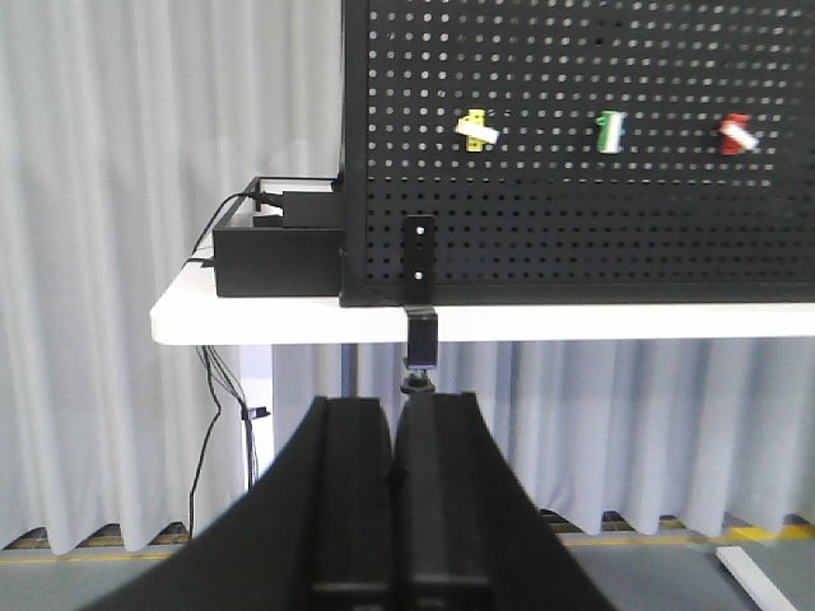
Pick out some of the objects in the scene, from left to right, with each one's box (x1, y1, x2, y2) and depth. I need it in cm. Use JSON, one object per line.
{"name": "gray curtain", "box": [0, 0, 341, 552], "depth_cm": 127.2}
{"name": "black box", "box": [213, 192, 344, 297], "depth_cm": 64.3}
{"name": "black pegboard", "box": [345, 0, 815, 303], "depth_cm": 60.4}
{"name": "yellow and white clip", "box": [455, 109, 499, 151], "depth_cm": 57.6}
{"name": "green and white clip", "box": [596, 111, 627, 154], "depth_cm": 58.5}
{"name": "red and white clip", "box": [719, 113, 759, 155], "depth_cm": 60.0}

